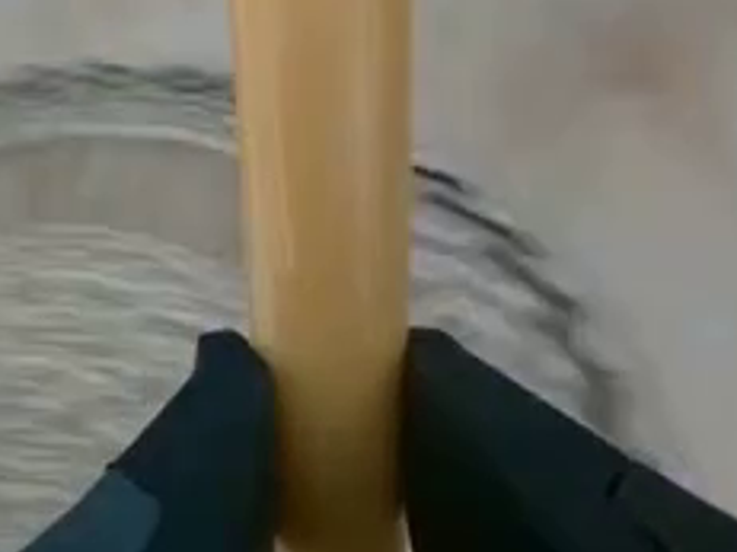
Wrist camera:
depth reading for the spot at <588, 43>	32.0 cm
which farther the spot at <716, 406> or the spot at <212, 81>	The spot at <212, 81>
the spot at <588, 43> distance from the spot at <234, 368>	25.0 cm
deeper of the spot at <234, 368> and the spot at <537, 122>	The spot at <537, 122>
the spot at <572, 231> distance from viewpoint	29.7 cm
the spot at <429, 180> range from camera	30.8 cm
